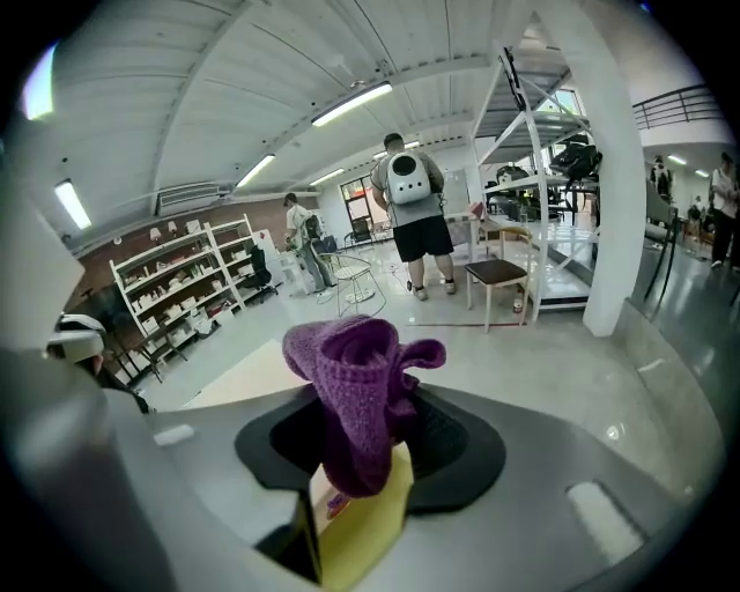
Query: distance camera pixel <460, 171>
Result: 160.9 in.
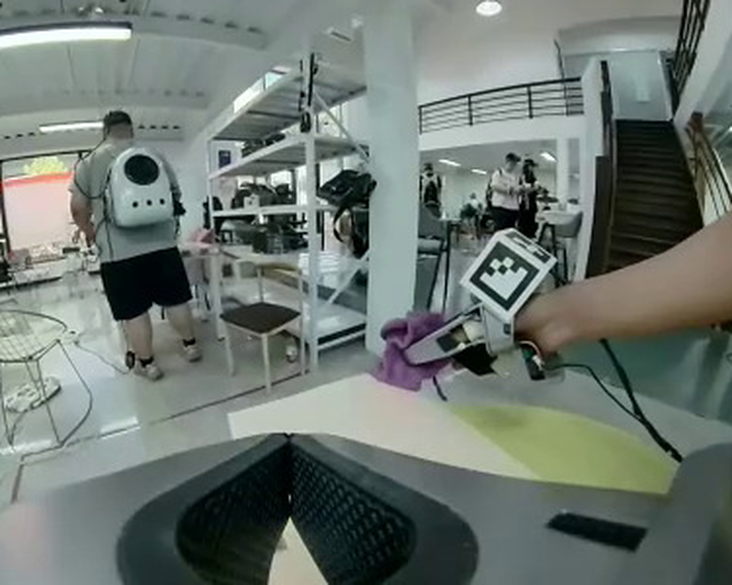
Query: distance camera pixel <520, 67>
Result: 221.5 in.
